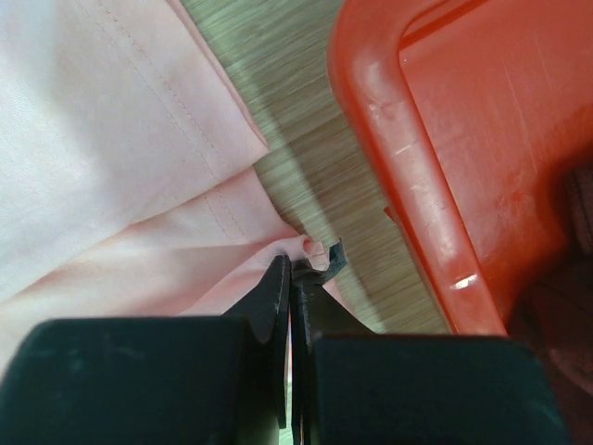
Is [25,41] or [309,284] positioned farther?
[25,41]

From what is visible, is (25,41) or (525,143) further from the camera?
(525,143)

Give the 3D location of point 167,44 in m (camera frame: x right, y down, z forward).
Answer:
(-0.052, -0.070, 0.143)

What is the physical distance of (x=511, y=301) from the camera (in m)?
0.184

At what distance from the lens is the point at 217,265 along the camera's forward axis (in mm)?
171

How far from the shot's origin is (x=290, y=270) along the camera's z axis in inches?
5.04

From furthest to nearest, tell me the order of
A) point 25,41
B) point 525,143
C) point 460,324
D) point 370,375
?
point 525,143 → point 25,41 → point 460,324 → point 370,375

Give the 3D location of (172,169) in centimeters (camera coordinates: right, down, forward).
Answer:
(-5.4, -2.3, 15.7)

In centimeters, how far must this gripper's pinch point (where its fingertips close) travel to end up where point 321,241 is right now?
2.7

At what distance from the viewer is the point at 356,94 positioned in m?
0.077

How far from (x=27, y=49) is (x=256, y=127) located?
93mm

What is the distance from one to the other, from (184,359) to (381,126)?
0.064 metres

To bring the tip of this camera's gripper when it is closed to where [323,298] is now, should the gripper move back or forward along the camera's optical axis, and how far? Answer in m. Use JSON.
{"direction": "back", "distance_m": 0.050}

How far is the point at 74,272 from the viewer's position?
0.168 meters

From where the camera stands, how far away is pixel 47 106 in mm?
146

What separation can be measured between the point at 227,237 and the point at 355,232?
0.060 meters

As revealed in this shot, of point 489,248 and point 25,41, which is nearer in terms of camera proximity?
point 25,41

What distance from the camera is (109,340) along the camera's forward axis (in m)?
0.033

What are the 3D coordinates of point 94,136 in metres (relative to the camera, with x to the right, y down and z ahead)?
(-0.086, -0.036, 0.151)

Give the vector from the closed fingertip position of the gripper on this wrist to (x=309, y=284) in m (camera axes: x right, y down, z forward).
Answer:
(0.007, 0.001, -0.037)

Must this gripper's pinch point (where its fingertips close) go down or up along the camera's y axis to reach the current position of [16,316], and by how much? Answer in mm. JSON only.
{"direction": "down", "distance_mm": 27}

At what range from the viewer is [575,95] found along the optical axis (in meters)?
0.155

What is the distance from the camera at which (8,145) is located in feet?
0.491

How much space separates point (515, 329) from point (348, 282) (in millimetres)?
89

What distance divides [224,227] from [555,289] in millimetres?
151

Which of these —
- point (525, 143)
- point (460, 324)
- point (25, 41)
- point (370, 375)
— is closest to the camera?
point (370, 375)

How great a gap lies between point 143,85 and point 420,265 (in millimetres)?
127
